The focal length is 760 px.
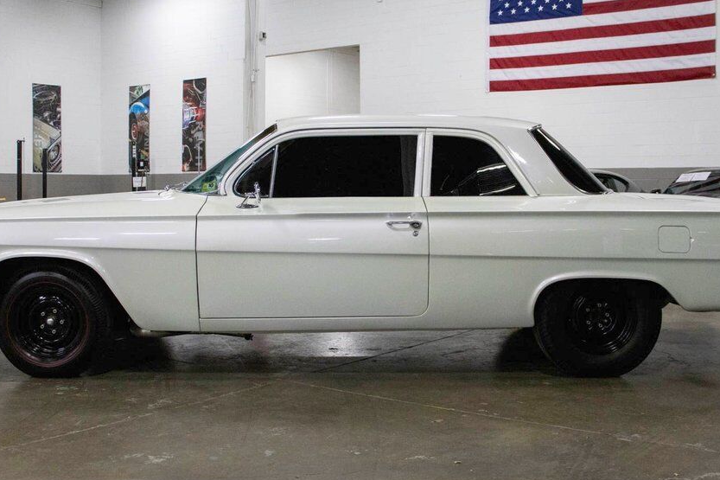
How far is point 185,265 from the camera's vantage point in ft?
14.7

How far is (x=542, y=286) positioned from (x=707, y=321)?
3.36m

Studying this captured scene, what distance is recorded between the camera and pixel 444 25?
629 inches

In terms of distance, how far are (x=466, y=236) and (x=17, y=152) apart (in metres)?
18.7

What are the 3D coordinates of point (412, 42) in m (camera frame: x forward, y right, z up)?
(16.46, 1.15, 4.28)

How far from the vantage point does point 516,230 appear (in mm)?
4372

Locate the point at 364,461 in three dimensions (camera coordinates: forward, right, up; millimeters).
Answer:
(3345, 20, -962)

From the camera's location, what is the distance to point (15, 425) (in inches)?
153

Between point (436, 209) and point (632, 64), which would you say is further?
point (632, 64)

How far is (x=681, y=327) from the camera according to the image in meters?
6.60

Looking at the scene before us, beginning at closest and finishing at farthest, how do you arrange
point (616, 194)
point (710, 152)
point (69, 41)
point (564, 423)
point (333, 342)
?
point (564, 423) → point (616, 194) → point (333, 342) → point (710, 152) → point (69, 41)

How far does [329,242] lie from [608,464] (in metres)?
1.92

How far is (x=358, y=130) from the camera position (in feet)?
15.4

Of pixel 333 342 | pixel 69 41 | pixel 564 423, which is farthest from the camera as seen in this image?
pixel 69 41

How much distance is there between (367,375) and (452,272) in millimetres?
941

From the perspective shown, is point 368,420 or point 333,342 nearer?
point 368,420

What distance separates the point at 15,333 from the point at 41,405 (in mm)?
659

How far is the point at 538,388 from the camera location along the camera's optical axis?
14.9 ft

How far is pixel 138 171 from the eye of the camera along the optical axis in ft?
69.0

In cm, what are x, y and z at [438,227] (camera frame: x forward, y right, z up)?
(441, 46, 7)

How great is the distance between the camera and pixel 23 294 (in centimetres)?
463

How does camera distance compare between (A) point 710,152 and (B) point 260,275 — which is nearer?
(B) point 260,275

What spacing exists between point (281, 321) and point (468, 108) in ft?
39.6
